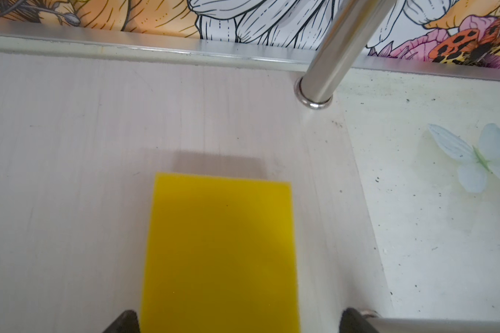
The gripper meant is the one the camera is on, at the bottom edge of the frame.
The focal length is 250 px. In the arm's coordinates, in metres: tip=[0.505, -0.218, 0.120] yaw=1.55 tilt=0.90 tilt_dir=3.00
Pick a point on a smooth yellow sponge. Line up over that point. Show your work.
Smooth yellow sponge: pixel (219, 314)
Where the gripper would land: (234, 325)
Error right in the image: about -0.006 m
Error up in the image: about 0.004 m
Image right, in the arm's axes = (cos(yaw), sin(yaw)) = (cos(1.55), sin(1.55)) = (0.021, 1.000)
Image up, in the arm's axes = (-sin(yaw), cos(yaw)) = (-1.000, 0.021)
Move = error right * image right + error up * image up = -0.006 * (0.021, 1.000) + 0.004 * (-1.000, 0.021) = (-0.004, -0.006) m
Goal = tip + move = (0.505, -0.218) + (-0.004, -0.006) = (0.501, -0.224) m
Length of the move = sqrt((-0.004)^2 + (-0.006)^2) = 0.007 m
Lined up to begin with (within 0.02 m)? 0.007 < 0.02, so yes
